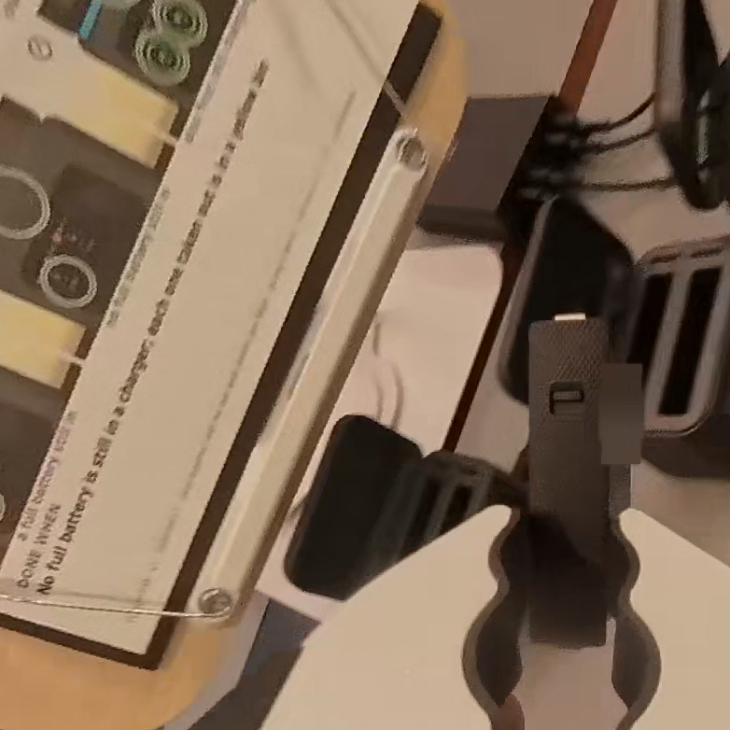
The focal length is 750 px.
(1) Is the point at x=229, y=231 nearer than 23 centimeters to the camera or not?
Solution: No.
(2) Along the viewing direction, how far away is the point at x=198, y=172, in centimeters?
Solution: 33.2
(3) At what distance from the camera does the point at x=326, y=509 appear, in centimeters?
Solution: 31.3
